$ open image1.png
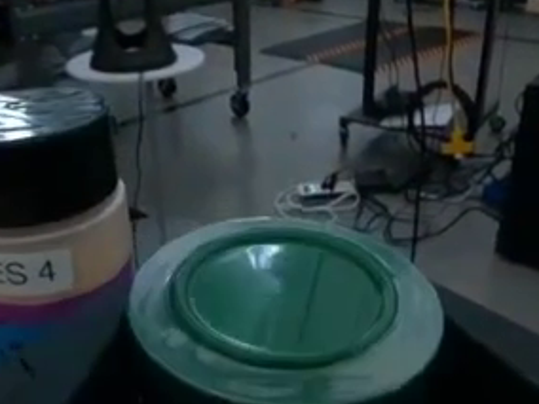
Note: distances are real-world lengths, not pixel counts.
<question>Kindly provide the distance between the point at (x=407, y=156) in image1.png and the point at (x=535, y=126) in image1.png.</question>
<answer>2.6 ft</answer>
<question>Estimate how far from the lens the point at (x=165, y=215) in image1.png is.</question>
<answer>7.5 ft</answer>
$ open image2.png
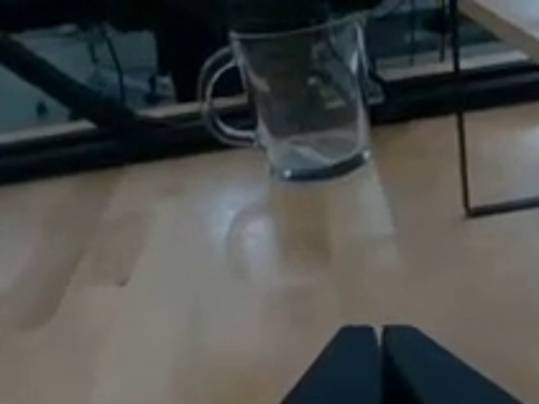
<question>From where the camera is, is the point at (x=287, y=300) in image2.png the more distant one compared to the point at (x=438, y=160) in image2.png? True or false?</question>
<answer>false</answer>
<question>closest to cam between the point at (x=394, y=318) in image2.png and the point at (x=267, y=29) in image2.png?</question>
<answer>the point at (x=394, y=318) in image2.png</answer>
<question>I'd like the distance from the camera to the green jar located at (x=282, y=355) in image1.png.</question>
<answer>0.3 ft</answer>
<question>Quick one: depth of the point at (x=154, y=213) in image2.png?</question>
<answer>2.1 ft</answer>
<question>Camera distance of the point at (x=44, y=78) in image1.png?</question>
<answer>8.0 ft</answer>
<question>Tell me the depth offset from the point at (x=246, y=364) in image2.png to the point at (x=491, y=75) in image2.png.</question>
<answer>1.2 ft</answer>
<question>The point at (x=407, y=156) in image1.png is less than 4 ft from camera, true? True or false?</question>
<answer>false</answer>
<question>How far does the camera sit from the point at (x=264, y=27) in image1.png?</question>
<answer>16.0 ft</answer>
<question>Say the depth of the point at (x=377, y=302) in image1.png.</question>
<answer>0.3 ft</answer>
